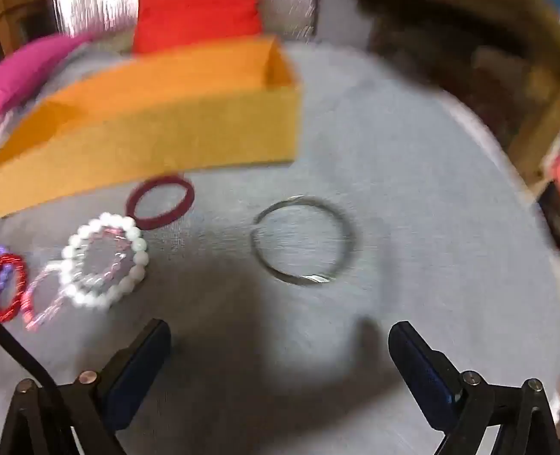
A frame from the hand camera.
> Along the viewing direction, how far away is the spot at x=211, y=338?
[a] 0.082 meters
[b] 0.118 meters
[b] 0.118 meters
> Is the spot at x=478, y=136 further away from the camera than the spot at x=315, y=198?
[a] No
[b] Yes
[b] Yes
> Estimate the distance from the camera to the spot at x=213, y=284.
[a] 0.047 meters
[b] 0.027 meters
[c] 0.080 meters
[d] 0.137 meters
[d] 0.137 meters
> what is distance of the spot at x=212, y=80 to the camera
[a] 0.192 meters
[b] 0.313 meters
[b] 0.313 meters
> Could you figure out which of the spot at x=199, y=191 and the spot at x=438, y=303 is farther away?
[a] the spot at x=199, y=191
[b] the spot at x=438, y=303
[a] the spot at x=199, y=191
